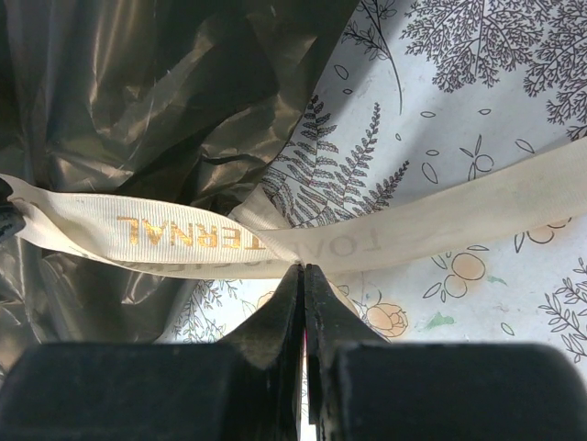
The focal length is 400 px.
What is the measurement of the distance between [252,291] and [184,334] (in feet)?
0.212

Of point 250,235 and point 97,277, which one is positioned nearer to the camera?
point 250,235

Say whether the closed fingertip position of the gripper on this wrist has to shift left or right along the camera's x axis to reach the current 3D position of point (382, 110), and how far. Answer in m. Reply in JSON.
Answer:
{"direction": "right", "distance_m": 0.033}

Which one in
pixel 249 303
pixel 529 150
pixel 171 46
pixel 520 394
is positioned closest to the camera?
pixel 520 394

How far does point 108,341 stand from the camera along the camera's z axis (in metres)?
0.205

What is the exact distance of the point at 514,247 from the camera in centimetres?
14.8

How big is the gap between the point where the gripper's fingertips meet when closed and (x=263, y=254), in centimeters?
1.7

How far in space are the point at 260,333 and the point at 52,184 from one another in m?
0.113

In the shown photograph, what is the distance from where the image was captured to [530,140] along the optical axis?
0.464 ft

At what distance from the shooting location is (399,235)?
170 millimetres

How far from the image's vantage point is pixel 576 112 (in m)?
0.133

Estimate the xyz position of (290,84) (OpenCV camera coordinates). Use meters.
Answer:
(-0.001, -0.046, 0.135)

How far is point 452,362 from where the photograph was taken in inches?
1.26

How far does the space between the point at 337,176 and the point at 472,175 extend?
0.058 meters

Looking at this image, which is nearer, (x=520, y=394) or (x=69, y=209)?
(x=520, y=394)

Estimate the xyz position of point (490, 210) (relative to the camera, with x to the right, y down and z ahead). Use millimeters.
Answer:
(76, -4, 150)

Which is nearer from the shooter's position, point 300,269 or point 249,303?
point 300,269

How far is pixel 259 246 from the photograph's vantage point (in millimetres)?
148

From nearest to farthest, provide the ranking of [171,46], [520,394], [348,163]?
[520,394] → [171,46] → [348,163]

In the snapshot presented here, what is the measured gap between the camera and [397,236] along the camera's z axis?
0.170 m

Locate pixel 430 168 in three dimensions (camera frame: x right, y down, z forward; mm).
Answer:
(56, -21, 161)

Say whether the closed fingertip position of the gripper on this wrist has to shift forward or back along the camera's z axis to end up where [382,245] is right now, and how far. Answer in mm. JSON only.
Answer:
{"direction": "forward", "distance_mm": 25}

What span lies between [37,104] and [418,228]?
0.156 meters

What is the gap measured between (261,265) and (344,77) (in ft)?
0.297

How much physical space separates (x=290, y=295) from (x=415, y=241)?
7.9 cm

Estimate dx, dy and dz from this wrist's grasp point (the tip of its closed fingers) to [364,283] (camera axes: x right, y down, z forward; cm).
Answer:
(2.8, 0.9, 3.3)

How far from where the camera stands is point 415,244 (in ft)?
0.548
